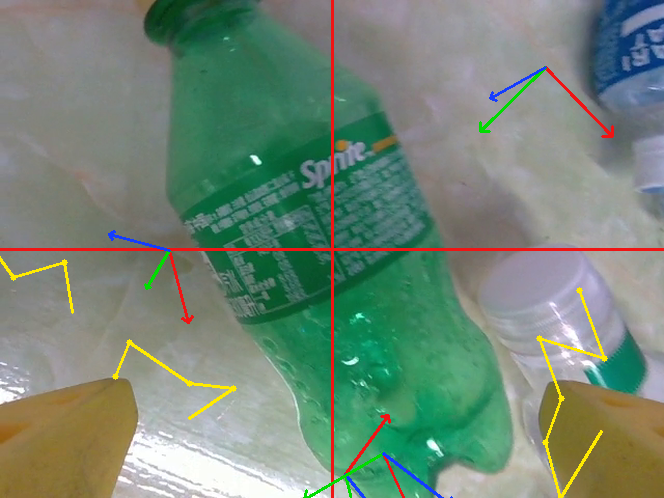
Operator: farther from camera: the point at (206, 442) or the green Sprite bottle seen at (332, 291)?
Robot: the point at (206, 442)
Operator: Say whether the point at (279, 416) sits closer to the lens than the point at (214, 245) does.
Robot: no
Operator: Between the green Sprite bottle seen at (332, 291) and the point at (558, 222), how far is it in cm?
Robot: 14.3 cm
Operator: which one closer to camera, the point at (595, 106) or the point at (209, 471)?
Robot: the point at (209, 471)
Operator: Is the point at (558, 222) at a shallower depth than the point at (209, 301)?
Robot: no
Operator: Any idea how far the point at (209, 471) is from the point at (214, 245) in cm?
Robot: 8.8 cm
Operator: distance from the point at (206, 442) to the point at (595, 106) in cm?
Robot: 22.1 cm
